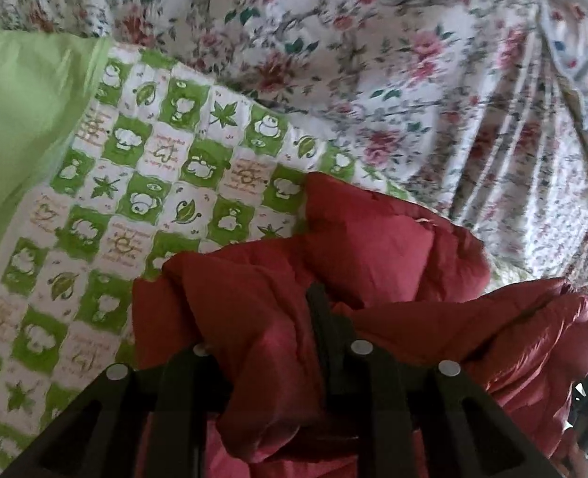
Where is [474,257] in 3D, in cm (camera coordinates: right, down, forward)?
(21.9, 2.6, 30.4)

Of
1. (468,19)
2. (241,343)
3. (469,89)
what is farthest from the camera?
(469,89)

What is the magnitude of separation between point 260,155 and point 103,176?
0.149 m

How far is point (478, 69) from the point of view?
197mm

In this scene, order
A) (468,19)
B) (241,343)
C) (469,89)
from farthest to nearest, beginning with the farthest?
(469,89), (468,19), (241,343)

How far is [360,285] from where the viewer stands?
22.9 centimetres

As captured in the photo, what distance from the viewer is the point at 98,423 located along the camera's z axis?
0.047 metres

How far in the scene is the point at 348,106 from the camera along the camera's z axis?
23.9 cm

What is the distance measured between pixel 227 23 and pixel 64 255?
0.231 meters

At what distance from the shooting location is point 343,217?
9.52 inches

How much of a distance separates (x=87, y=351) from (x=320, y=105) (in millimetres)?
279

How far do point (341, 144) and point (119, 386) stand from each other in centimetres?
28.1

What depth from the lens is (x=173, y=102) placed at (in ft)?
0.735

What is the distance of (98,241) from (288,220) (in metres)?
0.176

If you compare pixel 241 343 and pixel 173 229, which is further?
pixel 173 229

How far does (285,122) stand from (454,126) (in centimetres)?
17.5

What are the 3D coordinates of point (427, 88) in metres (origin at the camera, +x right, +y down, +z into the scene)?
(0.125, -0.136, 0.221)

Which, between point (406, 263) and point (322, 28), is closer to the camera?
point (322, 28)

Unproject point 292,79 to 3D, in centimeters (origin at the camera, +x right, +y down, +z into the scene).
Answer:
(0.0, -14.1, 23.0)

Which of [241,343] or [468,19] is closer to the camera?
[241,343]

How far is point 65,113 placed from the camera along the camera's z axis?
19.1 cm

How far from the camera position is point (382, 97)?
0.752 feet

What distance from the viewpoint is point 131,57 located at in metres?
0.198
